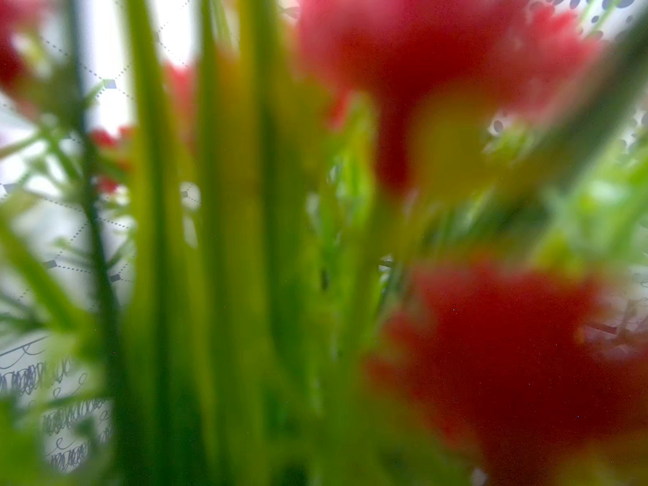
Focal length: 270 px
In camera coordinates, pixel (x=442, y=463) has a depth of 8.1cm.
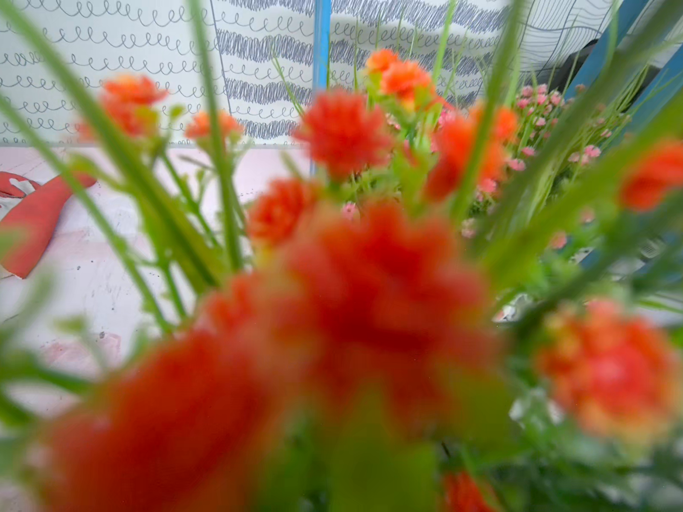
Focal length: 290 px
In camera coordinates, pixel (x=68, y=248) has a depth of 31.6cm.
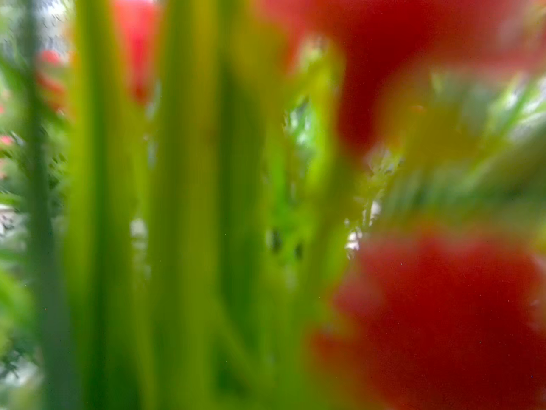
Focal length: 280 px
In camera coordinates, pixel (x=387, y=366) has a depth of 10.3cm.
